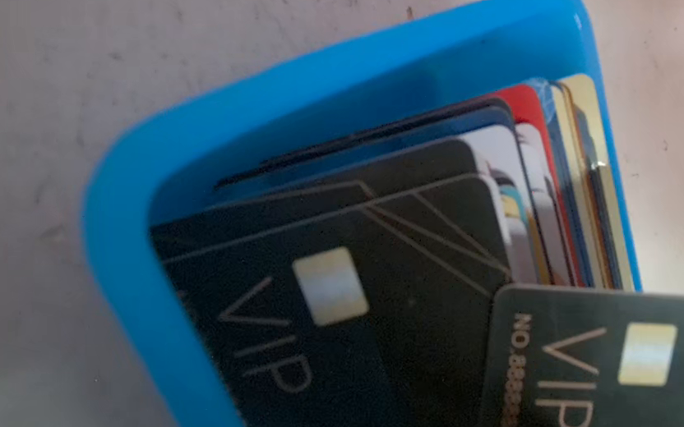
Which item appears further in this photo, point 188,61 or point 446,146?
point 188,61

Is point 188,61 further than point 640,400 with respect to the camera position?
Yes

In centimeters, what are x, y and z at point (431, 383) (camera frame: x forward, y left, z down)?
(8.8, -1.4, 2.5)

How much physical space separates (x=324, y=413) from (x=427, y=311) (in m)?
0.021

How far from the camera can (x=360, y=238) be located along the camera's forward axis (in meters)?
0.085

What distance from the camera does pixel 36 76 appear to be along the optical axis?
9.5 centimetres

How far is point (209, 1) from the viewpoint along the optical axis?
0.350ft

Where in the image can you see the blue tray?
(128, 232)

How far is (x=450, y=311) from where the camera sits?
86mm

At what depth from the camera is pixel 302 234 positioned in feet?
0.279

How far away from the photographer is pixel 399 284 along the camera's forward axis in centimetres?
8.6

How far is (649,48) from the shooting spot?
0.196 m

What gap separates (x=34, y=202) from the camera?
97mm

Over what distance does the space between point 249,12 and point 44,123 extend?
0.119 ft

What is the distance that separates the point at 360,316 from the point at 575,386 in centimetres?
3.5

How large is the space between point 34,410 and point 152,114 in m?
0.044

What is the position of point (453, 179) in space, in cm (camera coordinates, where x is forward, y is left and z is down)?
(8.1, -1.7, -0.5)
